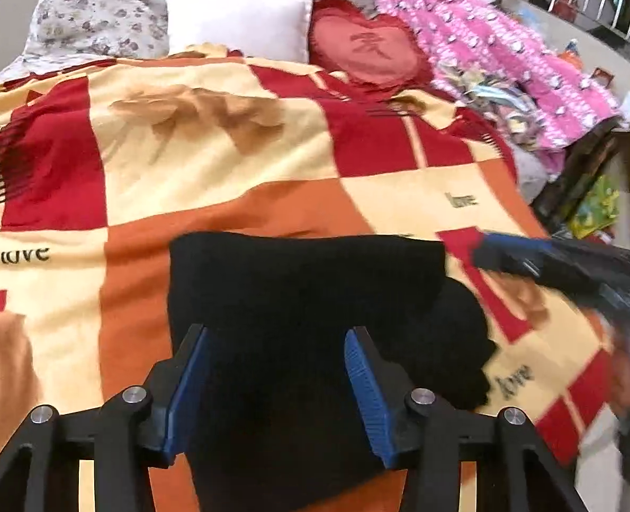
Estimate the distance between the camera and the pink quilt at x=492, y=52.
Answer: 89.7 centimetres
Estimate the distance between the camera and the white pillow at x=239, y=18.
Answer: 64.6 centimetres
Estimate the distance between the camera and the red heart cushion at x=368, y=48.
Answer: 81.7 centimetres
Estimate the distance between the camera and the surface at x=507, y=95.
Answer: 78.6 centimetres
